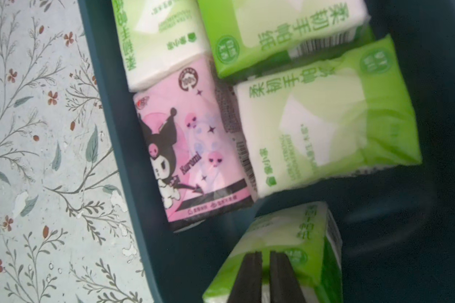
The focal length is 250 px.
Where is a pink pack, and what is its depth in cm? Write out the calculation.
Position in the image: (186, 109)
Opposite edges: (177, 72), (216, 214)
Apparent size = sqrt((216 - 177)^2 + (214 - 72)^2) = 147 px
Physical size: about 6.8 cm
Depth = focal length * physical size / apparent size = 250 * 6.8 / 147 = 11.6 cm
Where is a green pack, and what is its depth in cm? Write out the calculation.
Position in the image: (330, 119)
Opposite edges: (245, 137), (409, 98)
Apparent size = sqrt((409 - 245)^2 + (137 - 98)^2) = 169 px
Physical size: about 6.8 cm
Depth = focal length * physical size / apparent size = 250 * 6.8 / 169 = 10.1 cm
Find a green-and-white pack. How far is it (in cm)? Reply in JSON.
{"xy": [281, 1], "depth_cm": 10.8}
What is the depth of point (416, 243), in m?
0.14
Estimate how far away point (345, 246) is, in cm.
15.3
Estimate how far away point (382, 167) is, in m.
0.10
